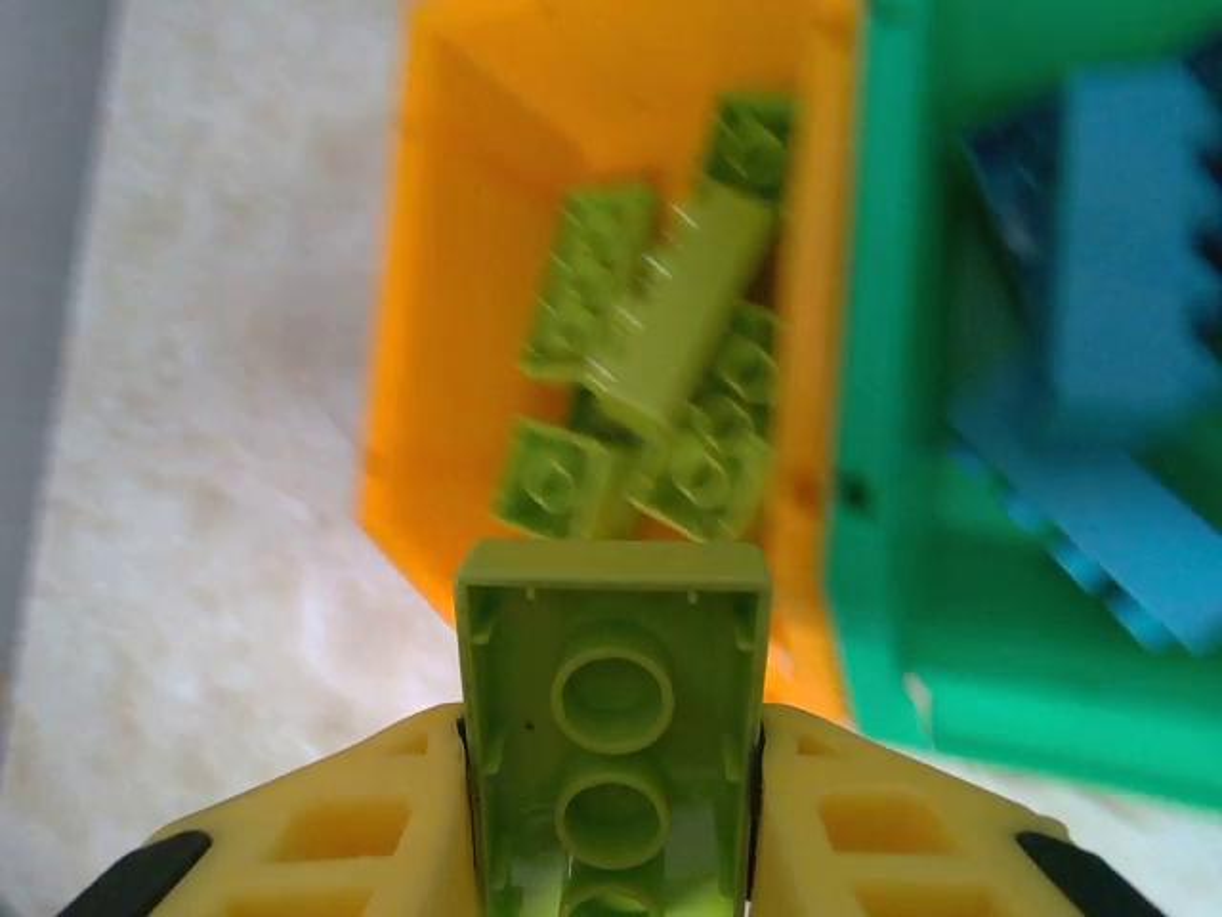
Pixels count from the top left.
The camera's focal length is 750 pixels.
In the real world, the longest dimension of the lime green brick located at column 652, row 358 is about 67mm.
The lime green brick located at column 652, row 358 is roughly 24mm across.
Relative to the camera, the lime green brick located at column 652, row 358 sits at a depth of 190mm.
Measured from the camera, the green container located at column 978, row 654 is 155mm away.
The distance of the green container located at column 978, row 654 from the orange container located at column 537, row 96 is about 190mm.
